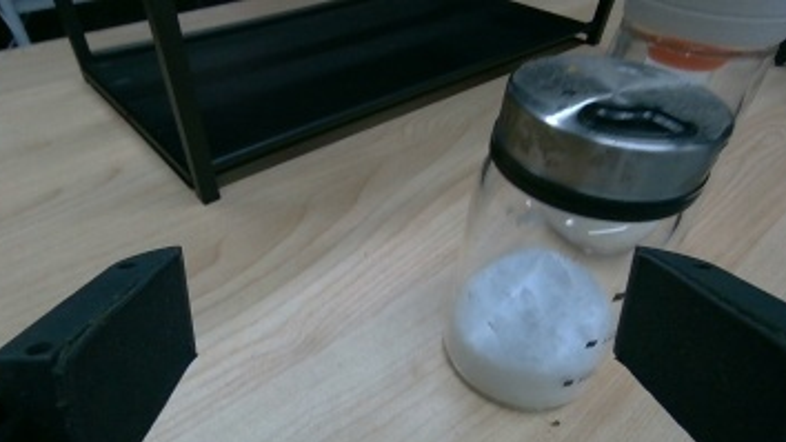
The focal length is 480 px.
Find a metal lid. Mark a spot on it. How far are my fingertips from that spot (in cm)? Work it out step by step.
Where the fingertips would meet: at (408, 276), depth ≈ 11.2 cm
Metal lid: at (613, 132), depth ≈ 9.7 cm
Ahead = object depth − fingertip depth = 9.7 − 11.2 = -1.5 cm
Right of the fingertips ≈ 4.0 cm
Down from the fingertips ≈ -2.9 cm
Total distance = √(ahead² + right² + down²) = √((-1.5)² + 4.0² + (-2.9)²) = 5.2 cm
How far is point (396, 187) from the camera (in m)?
0.24
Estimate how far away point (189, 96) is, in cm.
20.2
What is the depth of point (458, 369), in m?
0.16
